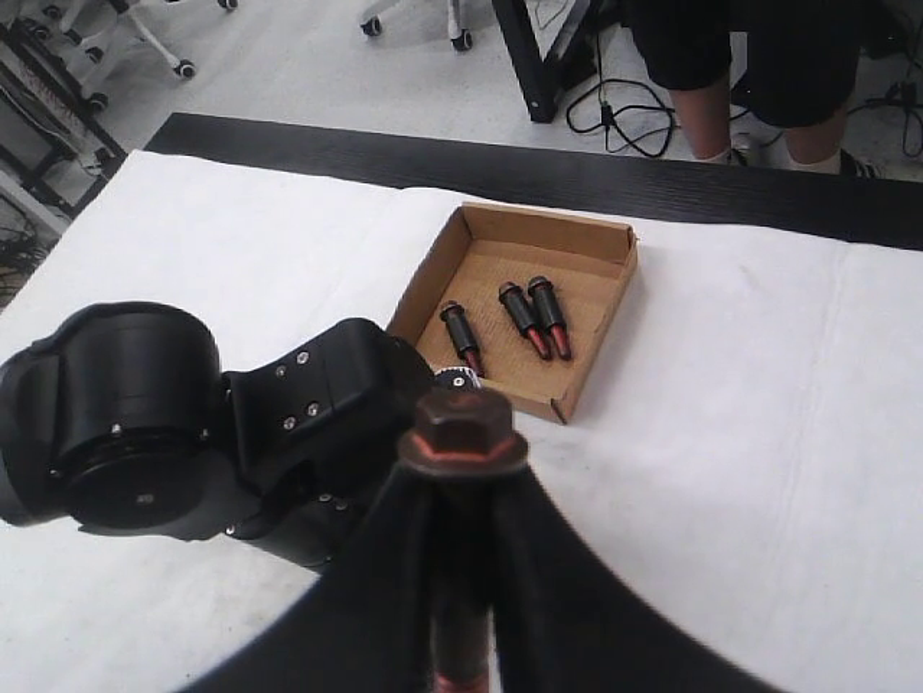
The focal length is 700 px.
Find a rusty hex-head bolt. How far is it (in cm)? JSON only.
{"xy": [463, 436], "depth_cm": 10.2}
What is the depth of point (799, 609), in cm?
39.9
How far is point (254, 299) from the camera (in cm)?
67.9
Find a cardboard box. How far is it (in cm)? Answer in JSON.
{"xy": [488, 246], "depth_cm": 61.8}
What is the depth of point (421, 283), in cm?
58.3
